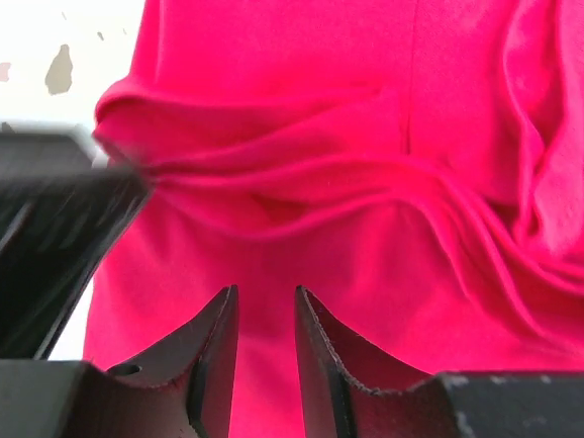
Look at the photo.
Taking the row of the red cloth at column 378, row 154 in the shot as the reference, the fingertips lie below it.
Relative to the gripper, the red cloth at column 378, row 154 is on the right.
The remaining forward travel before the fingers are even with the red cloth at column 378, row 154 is 3 centimetres.
